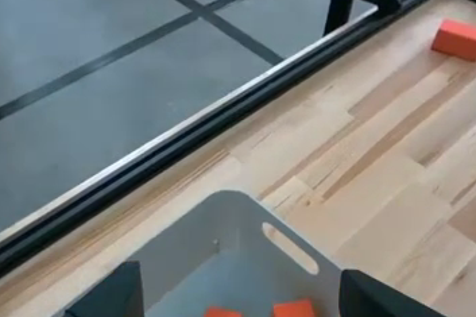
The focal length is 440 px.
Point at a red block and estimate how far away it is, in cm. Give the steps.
Location: (460, 38)
Edges: (456, 55), (466, 23)
Size in pixels = √((466 - 456)² + (55 - 23)²) = 34 px
True size ≈ 4.3 cm
Distance = focal length × true size / size in pixels = 440 × 4.3 / 34 = 55.6 cm
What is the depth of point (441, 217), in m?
0.43
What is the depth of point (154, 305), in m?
0.37
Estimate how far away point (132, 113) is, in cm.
175.3
